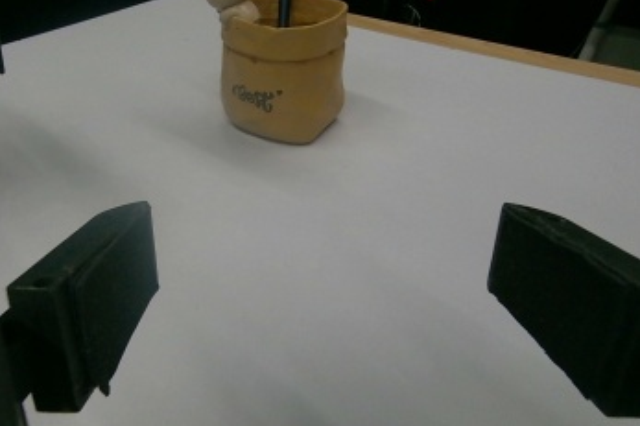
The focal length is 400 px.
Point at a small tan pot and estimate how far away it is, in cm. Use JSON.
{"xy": [283, 91], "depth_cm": 24.1}
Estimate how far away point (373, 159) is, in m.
0.254
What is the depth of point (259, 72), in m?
0.239
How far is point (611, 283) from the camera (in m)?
0.066
